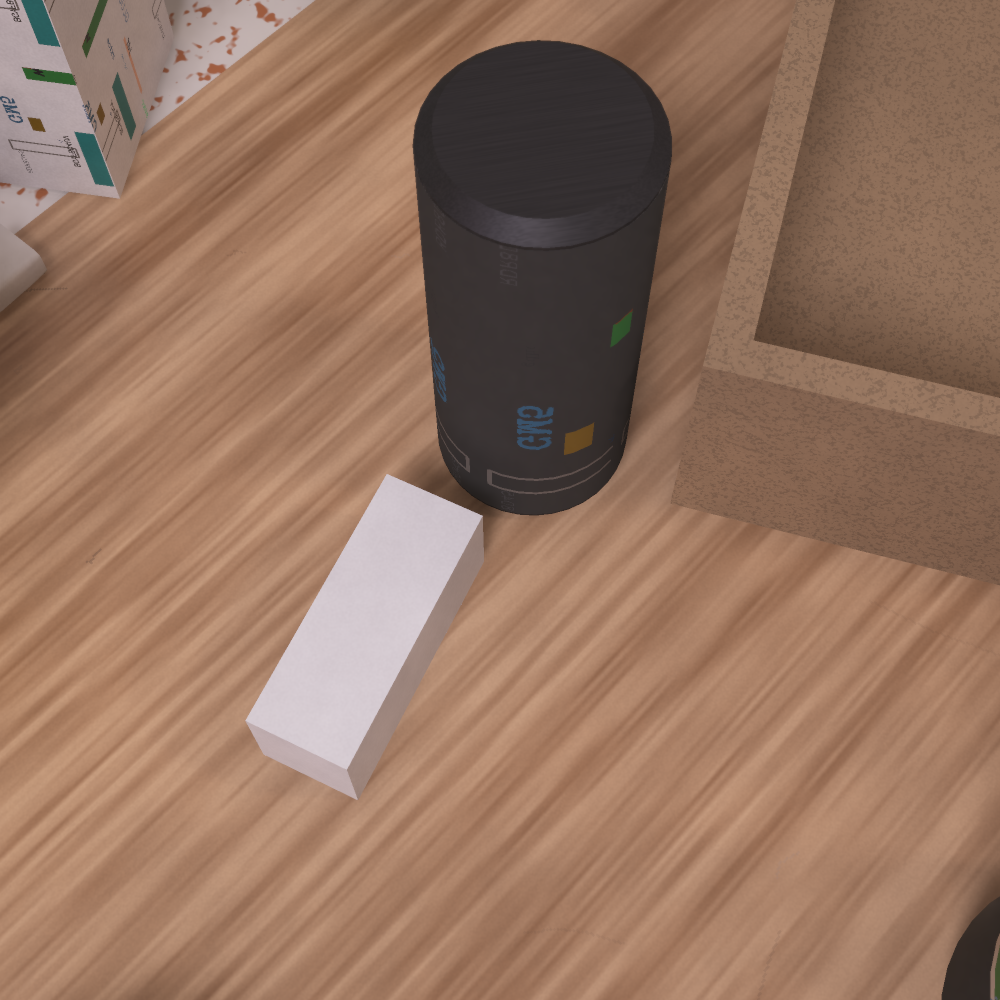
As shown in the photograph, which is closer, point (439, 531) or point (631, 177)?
point (631, 177)

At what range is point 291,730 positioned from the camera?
0.353m

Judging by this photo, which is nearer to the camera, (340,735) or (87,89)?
(340,735)

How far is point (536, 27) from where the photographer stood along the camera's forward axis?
48.5cm

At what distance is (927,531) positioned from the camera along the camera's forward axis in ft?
1.262

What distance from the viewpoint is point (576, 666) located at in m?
0.391

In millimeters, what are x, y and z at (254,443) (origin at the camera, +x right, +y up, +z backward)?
(-70, 16, -419)

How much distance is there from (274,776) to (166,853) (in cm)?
3.2

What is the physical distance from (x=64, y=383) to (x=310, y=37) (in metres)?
0.145

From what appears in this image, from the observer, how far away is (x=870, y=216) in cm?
44.9

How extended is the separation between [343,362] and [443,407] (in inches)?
2.47

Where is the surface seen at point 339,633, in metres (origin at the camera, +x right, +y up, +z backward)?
(-0.039, -0.033, -0.363)

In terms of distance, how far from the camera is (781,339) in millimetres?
430

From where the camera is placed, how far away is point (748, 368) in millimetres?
343

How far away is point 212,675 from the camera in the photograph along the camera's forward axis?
0.390m

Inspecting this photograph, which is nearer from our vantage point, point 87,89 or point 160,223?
point 87,89

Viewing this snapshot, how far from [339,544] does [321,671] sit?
0.055m
